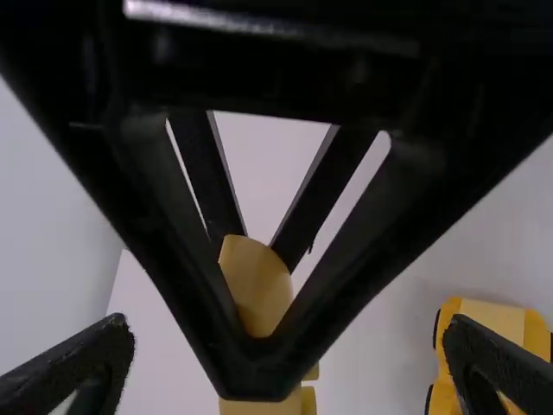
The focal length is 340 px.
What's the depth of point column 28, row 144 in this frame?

around 15 inches

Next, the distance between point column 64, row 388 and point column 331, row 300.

around 2 inches

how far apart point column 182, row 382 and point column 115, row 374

around 12 inches

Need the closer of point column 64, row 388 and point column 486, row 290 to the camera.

point column 64, row 388

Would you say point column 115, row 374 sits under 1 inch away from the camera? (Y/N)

N

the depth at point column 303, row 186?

around 4 inches

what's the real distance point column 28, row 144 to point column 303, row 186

around 16 inches

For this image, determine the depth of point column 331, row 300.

around 2 inches

